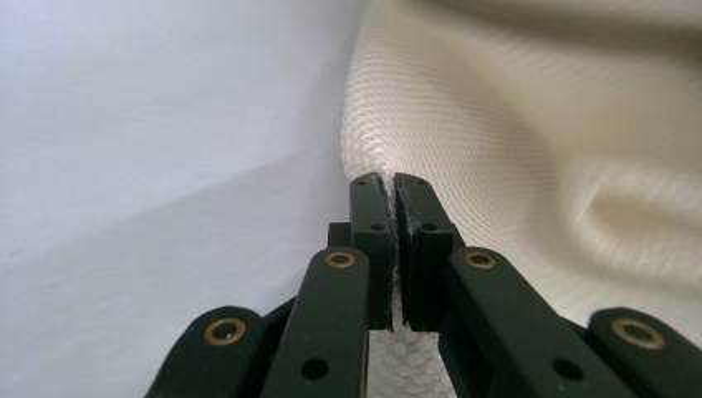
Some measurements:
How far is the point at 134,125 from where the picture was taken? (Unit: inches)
About 5.3 inches.
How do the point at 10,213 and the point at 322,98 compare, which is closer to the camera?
The point at 10,213.
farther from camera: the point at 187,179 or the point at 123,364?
The point at 187,179.
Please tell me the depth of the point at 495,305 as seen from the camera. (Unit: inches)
About 2.4 inches.
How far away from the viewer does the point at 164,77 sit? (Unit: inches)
About 5.8 inches.
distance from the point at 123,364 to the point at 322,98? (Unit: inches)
About 5.2 inches.
